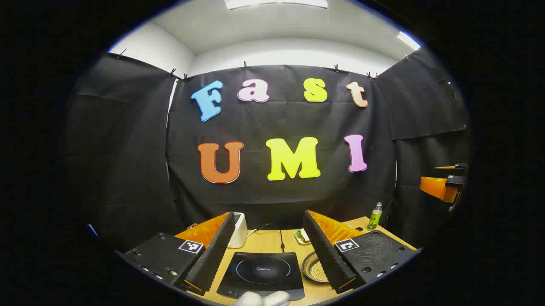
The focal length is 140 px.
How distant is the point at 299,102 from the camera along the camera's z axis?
879 millimetres

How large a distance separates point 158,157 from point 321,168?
1109 mm

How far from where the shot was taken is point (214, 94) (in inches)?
33.68

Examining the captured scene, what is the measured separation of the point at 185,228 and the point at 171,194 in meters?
0.334

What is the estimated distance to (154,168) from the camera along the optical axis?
0.648 m

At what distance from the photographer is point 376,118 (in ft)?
2.841

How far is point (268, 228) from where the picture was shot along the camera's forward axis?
0.792 meters

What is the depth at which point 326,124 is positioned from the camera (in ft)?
2.876

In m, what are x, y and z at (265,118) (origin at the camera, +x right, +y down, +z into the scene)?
(-0.039, -0.278, 0.865)

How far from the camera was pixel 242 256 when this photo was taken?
1.407ft

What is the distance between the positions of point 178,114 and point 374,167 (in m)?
1.618

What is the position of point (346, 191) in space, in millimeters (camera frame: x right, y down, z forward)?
(545, 295, 846)

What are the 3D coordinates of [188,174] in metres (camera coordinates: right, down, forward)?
(-0.580, 0.144, 0.819)

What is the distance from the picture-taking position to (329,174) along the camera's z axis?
854 mm

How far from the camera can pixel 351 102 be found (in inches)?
34.91

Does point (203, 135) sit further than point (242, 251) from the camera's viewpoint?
Yes

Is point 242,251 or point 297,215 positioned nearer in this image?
point 242,251

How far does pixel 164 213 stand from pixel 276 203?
80.0 centimetres

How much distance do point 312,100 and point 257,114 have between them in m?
0.415

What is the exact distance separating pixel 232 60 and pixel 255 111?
0.690m
